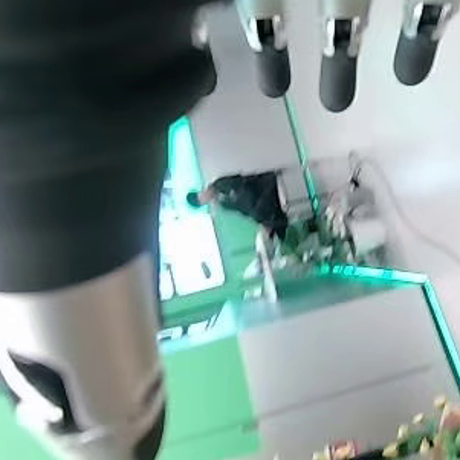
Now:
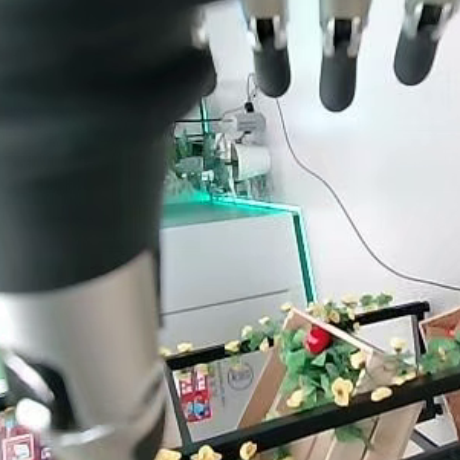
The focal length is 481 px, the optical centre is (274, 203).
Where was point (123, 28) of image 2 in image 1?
on the gripper
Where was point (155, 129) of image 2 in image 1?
on the gripper
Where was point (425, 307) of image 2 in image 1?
out of view
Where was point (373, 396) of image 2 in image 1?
out of view
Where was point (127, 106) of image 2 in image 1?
on the gripper
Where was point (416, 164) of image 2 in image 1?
out of view
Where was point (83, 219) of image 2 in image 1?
on the gripper
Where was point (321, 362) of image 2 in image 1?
out of view
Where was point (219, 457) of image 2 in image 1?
out of view
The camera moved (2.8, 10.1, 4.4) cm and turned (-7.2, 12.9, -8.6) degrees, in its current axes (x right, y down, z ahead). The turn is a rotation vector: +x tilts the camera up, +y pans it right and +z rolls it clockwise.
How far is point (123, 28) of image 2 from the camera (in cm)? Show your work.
In image 1: it moves with the camera, so can't triangulate
Estimated depth ≈ 5.7 cm
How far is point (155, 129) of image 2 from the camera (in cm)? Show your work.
In image 1: it moves with the camera, so can't triangulate
Estimated depth ≈ 6.7 cm
